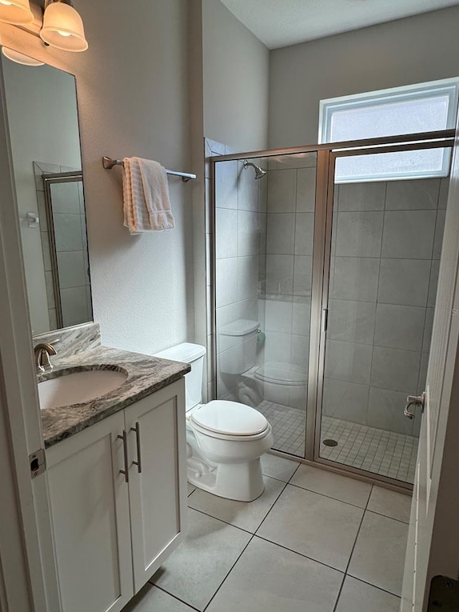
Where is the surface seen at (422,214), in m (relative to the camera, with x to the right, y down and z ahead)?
(1.24, -0.58, 2.40)

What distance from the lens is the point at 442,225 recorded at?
2.35 m

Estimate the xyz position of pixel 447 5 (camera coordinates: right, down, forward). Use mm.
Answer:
(1301, -1793, 2247)

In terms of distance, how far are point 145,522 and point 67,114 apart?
64.9 inches

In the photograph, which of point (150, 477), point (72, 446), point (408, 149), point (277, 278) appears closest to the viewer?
point (72, 446)

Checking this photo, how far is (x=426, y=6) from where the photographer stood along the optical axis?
89.0 inches

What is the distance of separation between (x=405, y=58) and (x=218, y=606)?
3162mm

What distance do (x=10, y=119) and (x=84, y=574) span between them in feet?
5.18

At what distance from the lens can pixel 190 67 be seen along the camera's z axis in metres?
2.22

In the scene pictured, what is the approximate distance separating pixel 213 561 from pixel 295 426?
116 centimetres

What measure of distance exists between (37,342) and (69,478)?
0.65 meters

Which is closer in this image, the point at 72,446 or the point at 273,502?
the point at 72,446

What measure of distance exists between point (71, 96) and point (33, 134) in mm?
254

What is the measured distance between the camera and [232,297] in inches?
106

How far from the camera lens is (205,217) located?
236 centimetres

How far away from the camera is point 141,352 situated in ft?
6.90

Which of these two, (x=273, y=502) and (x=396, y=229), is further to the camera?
(x=396, y=229)

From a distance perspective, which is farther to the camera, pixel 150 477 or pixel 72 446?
pixel 150 477

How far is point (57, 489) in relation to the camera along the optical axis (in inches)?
41.6

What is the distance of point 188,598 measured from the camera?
58.0 inches

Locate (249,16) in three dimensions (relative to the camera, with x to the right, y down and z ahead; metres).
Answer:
(0.12, -1.82, 2.39)

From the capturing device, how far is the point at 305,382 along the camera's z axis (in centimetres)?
262

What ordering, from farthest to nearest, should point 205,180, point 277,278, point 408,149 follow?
point 277,278
point 205,180
point 408,149
